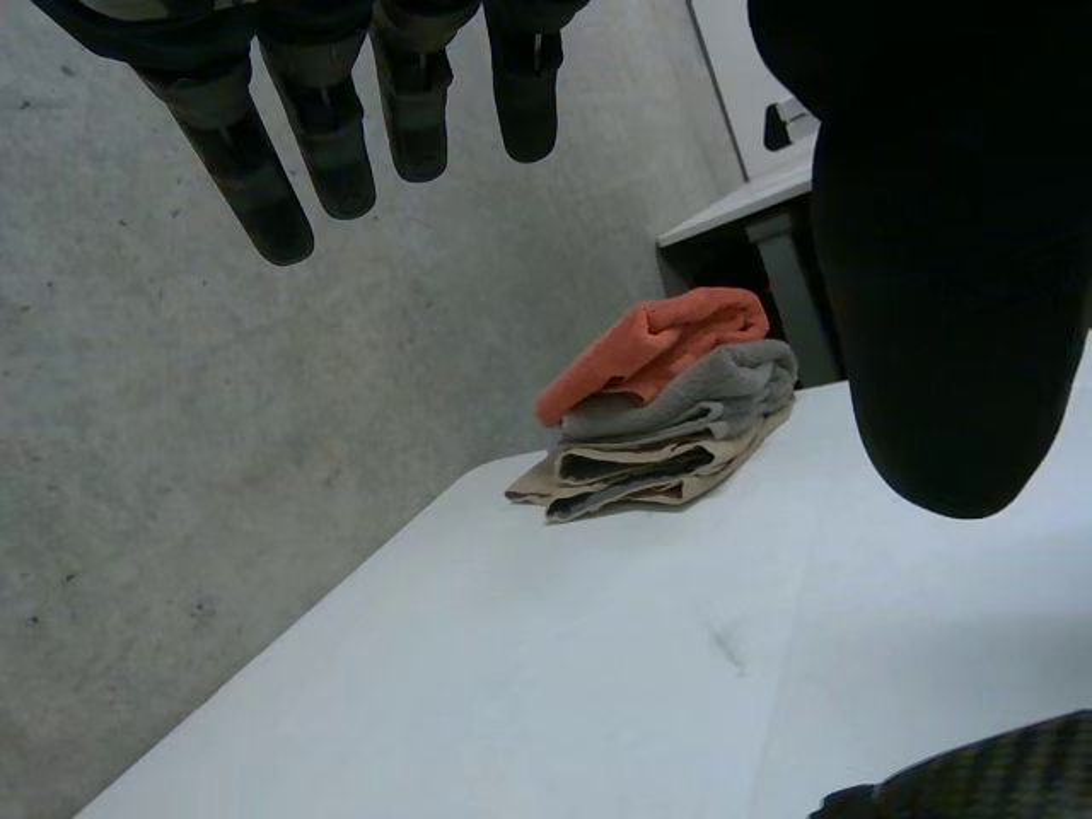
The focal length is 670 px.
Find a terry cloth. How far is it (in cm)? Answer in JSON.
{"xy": [748, 379], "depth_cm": 58.7}
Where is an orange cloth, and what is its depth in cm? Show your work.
Position in the image: (661, 336)
Endpoints: (535, 413), (750, 293)
Span in the image = √((750 − 535)² + (413 − 293)²) = 246 px
Actual span ≈ 24.1 cm
Distance from the camera = focal length × actual span ÷ span in the image = 670 × 24.1 ÷ 246 = 65.6 cm
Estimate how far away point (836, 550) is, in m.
0.444
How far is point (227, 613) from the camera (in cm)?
66.8
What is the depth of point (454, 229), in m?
1.084
